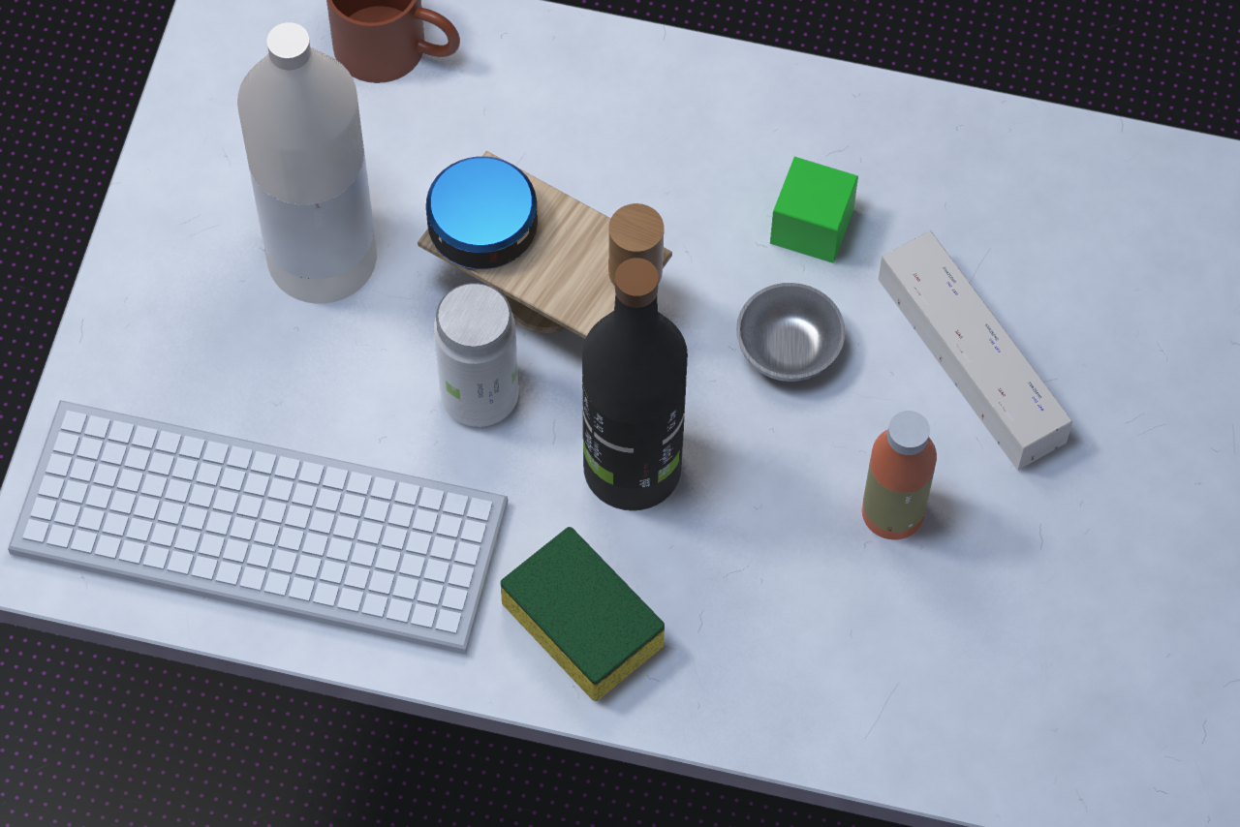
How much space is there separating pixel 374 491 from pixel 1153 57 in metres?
1.357

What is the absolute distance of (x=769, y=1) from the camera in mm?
3492

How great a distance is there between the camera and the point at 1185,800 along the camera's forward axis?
7.695 ft

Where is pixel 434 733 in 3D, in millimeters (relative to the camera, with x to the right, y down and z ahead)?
(-181, 312, 3107)

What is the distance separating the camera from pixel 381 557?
2411mm

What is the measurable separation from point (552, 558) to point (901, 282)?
0.360 metres

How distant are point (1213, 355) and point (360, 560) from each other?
689 mm

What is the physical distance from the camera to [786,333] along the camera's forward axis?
8.246 ft

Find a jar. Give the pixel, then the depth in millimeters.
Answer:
(477,354), 2371 millimeters

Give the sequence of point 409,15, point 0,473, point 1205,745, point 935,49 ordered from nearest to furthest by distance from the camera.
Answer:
1. point 1205,745
2. point 409,15
3. point 0,473
4. point 935,49

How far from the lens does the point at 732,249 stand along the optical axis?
2.552 m

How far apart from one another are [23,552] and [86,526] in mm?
51

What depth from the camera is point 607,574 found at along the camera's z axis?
2.379 metres

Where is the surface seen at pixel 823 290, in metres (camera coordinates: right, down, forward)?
(0.162, -0.098, 2.536)

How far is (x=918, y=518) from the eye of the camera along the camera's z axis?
2.420 metres

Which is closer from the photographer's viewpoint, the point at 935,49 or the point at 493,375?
the point at 493,375

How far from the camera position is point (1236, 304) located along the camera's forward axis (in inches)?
99.69

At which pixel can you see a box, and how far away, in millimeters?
(975,350), 2468 millimeters

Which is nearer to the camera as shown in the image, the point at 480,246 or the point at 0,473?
the point at 480,246
